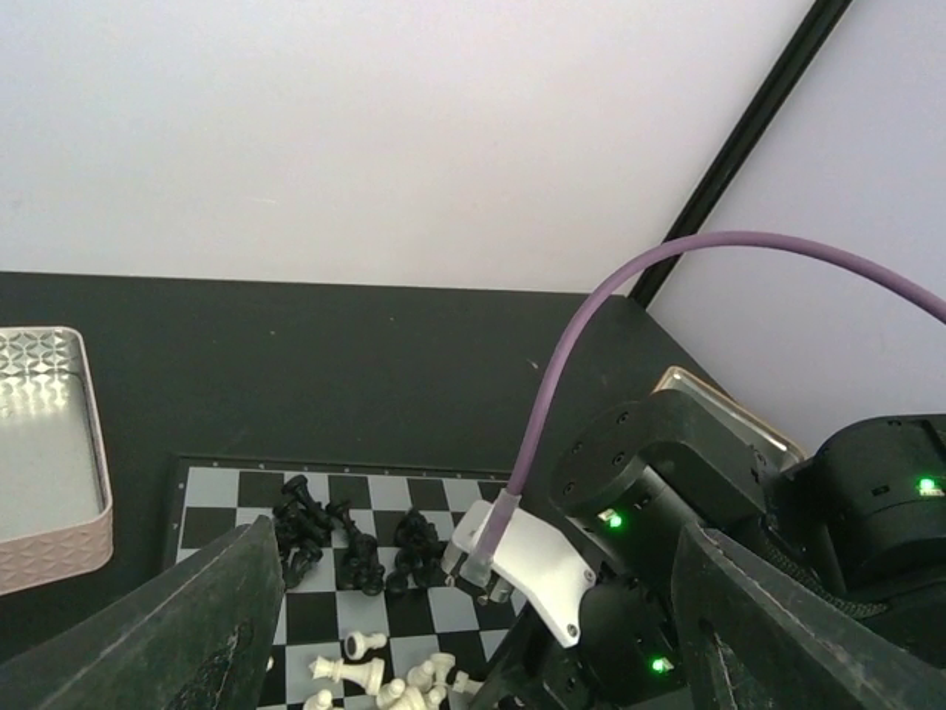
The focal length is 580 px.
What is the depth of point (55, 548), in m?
0.31
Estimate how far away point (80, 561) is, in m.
0.33
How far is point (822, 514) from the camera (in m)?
0.23
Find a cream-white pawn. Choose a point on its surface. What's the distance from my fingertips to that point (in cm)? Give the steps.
Where the fingertips would meet: pixel (479, 559), depth: about 9.6 cm
Cream-white pawn: pixel (359, 644), depth: about 33.8 cm
Forward = object depth - fingertip depth = 33.8 - 9.6 = 24.2 cm
Right of the fingertips: about -6.8 cm
Down from the fingertips: about 13.4 cm
Distance = sqrt(forward^2 + right^2 + down^2) = sqrt(24.2^2 + (-6.8)^2 + 13.4^2) = 28.5 cm
